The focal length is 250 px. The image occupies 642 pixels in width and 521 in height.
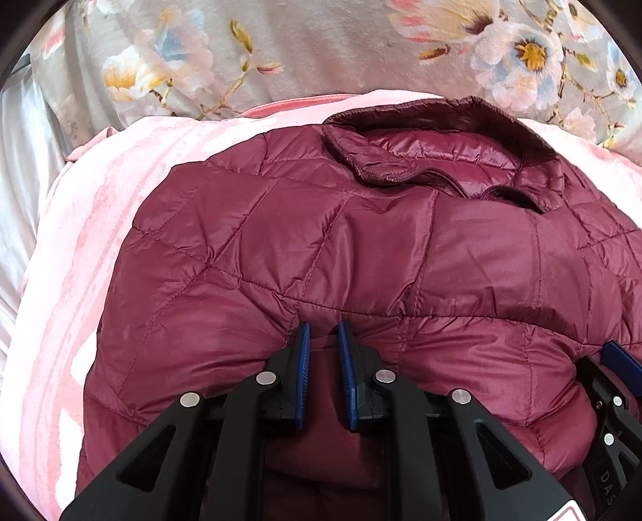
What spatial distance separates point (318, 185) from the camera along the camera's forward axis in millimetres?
175

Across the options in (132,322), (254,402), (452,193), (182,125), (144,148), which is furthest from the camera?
(182,125)

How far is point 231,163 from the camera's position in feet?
0.73

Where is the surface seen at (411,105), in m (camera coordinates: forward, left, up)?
(0.190, -0.086, 0.158)

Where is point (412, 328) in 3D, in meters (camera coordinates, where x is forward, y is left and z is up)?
(0.101, -0.039, -0.026)

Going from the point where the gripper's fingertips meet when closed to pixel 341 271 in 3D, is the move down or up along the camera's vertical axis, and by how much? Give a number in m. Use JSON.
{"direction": "up", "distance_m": 0.034}

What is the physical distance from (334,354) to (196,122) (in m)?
0.45

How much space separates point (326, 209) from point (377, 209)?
3.1 centimetres

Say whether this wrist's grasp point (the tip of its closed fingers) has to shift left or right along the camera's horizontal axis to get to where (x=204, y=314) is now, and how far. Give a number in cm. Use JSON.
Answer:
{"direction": "left", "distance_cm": 5.9}

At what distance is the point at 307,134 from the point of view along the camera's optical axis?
8.79 inches

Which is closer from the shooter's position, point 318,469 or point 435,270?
point 318,469

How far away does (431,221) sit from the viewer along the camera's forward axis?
0.12 metres

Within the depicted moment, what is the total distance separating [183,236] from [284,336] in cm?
9.7

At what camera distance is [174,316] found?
111 mm

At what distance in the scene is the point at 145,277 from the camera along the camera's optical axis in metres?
0.13

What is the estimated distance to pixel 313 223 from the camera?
146 millimetres

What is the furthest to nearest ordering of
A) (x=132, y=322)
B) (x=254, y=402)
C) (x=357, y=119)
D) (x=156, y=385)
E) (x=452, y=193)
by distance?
(x=357, y=119) → (x=452, y=193) → (x=132, y=322) → (x=156, y=385) → (x=254, y=402)

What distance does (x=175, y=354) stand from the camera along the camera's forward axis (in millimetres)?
99

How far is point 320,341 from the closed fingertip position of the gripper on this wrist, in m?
0.02

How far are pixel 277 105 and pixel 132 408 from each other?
44.5cm

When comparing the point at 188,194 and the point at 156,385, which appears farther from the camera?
the point at 188,194

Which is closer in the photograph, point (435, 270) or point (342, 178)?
point (435, 270)

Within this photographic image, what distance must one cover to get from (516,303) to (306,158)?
0.20 m

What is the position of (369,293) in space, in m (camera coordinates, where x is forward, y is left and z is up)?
(0.115, -0.022, -0.012)

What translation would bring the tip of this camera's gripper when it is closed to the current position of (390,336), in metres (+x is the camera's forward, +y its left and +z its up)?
(-0.027, -0.030, 0.005)

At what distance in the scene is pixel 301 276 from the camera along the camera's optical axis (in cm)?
13.0

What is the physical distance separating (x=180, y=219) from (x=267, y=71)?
1.031ft
